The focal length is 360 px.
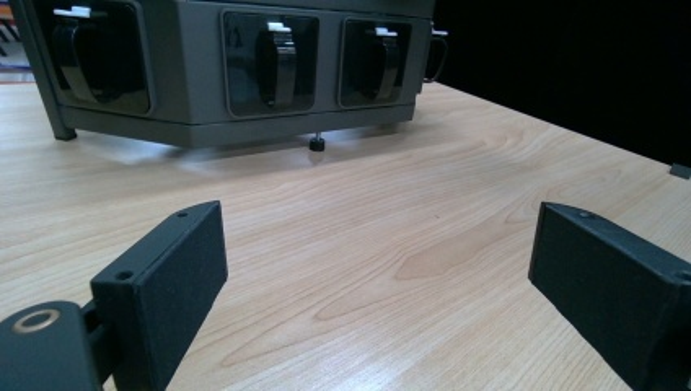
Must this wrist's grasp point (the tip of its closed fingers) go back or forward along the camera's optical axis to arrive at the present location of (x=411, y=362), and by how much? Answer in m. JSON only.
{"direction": "forward", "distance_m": 0.067}

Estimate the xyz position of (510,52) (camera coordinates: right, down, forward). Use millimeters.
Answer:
(549, -475, 1167)

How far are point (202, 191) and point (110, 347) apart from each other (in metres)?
0.251

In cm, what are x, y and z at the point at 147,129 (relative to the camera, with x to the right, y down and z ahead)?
(-17.8, -6.0, 31.6)

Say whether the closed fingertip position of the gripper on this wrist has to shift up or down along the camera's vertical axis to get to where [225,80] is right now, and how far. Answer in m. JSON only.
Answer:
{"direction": "up", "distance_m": 0.107}

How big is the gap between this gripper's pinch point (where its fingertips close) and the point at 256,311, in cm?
11.7

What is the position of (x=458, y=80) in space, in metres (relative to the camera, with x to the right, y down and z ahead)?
(0.429, -0.437, 1.336)

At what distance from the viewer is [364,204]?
12.30 inches

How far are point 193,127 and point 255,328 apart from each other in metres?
0.195

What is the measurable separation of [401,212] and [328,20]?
0.193 meters

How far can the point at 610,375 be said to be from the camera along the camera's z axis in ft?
0.617

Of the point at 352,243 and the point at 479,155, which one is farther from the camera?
the point at 479,155

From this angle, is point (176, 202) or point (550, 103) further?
point (550, 103)

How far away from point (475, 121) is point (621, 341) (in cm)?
56.5

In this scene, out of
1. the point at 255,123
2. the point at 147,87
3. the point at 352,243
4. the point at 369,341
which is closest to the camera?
the point at 369,341

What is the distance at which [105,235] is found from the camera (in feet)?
0.775

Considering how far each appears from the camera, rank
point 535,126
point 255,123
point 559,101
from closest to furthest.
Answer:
point 255,123 → point 535,126 → point 559,101

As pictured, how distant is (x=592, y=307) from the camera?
0.079 meters

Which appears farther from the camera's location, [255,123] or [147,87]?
[255,123]

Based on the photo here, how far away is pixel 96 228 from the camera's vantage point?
0.241 m

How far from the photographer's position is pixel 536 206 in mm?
347

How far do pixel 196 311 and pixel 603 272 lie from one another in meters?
0.091

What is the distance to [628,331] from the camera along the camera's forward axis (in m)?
0.070

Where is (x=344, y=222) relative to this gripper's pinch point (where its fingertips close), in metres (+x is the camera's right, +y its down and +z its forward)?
(-0.010, 0.014, 0.170)

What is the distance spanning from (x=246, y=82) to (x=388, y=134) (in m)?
0.219

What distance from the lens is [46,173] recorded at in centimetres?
29.3

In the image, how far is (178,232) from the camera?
7.8 cm
